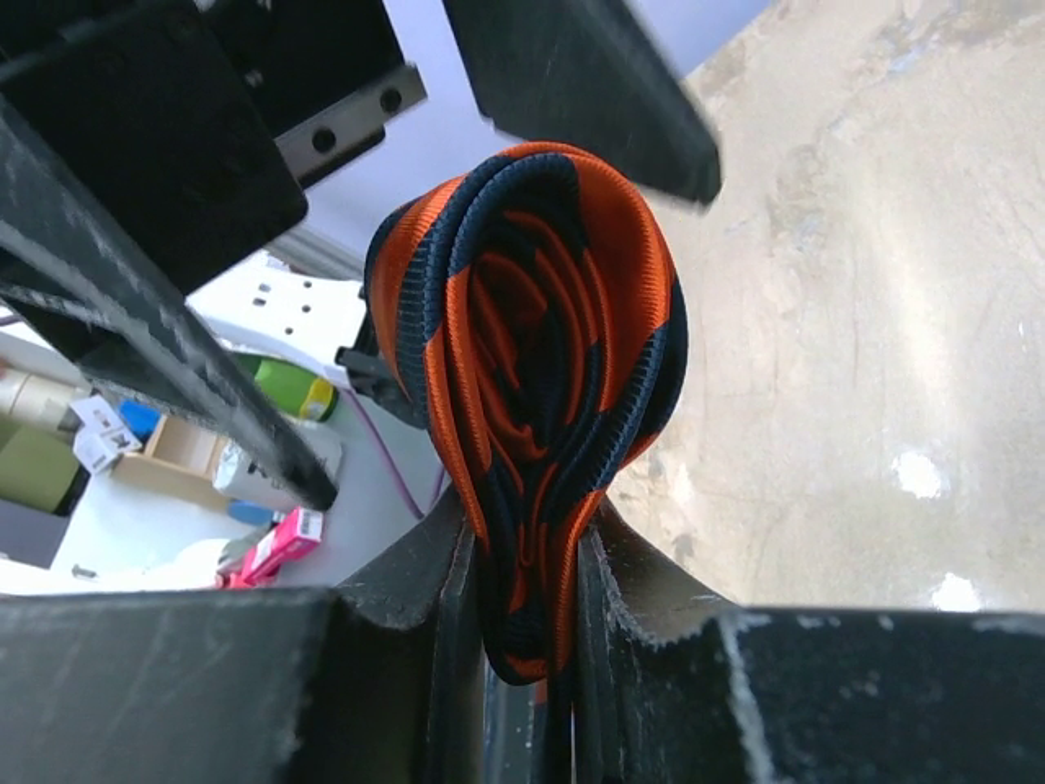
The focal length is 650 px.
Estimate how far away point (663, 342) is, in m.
0.10
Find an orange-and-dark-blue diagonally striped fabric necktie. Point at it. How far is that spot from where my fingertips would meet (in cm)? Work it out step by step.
Where the fingertips would meet: pixel (529, 479), depth ≈ 14.9 cm
Orange-and-dark-blue diagonally striped fabric necktie: pixel (524, 294), depth ≈ 10.8 cm
Ahead = object depth − fingertip depth = 10.8 − 14.9 = -4.1 cm
Right of the fingertips ≈ 0.0 cm
Down from the fingertips ≈ -3.6 cm
Straight-line distance = √(ahead² + right² + down²) = √((-4.1)² + 0.0² + (-3.6)²) = 5.5 cm
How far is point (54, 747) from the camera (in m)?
0.03
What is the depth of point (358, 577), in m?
0.08
